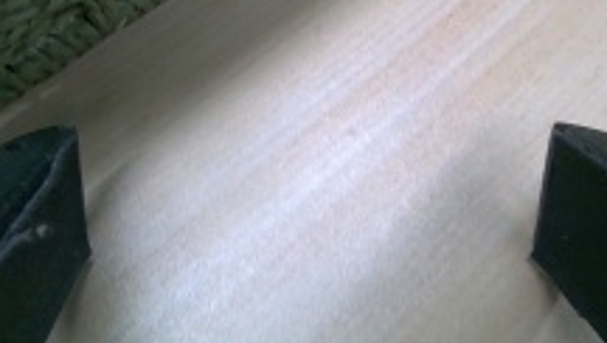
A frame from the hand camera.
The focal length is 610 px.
- Say which is nearer to the lens: pixel <462, 127> or pixel <9, 324>.
- Pixel <9, 324>
- Can you tell if pixel <392, 9> is closer to the camera than pixel <161, 333>? Reply YES or NO.
- NO
- Looking at this photo, is pixel <546, 141> or pixel <63, 181> farther from where the picture was taken?
- Pixel <546, 141>
- What's the camera's distance to pixel <23, 108> in cm?
- About 11.2cm
- What distance separates pixel <161, 333> from pixel <546, 141> in cm?
- About 7.8cm
